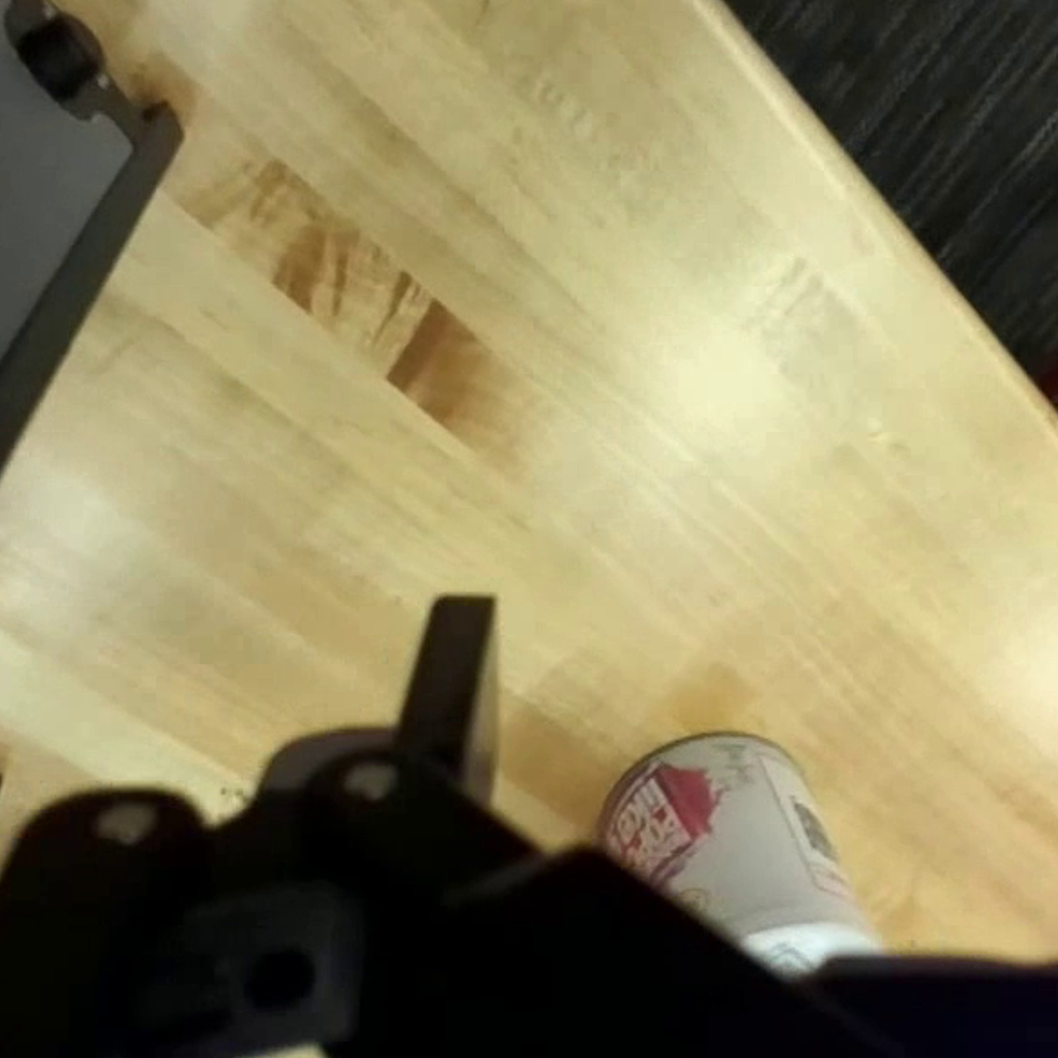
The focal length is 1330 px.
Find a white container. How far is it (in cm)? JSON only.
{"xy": [705, 824], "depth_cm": 41.9}
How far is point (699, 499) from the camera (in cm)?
40.2
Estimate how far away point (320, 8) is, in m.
0.32
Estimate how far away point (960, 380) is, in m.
0.40
